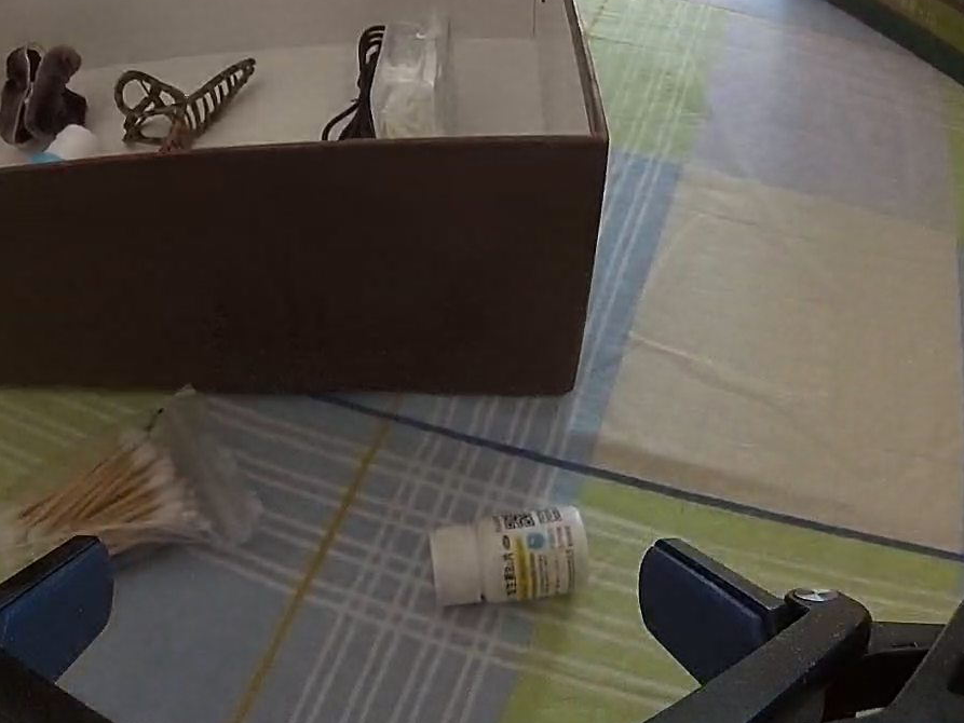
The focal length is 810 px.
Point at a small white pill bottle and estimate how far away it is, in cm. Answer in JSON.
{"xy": [510, 556], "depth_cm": 23.5}
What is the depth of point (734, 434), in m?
0.28
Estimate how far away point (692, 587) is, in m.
0.11
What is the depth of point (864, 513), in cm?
24.9
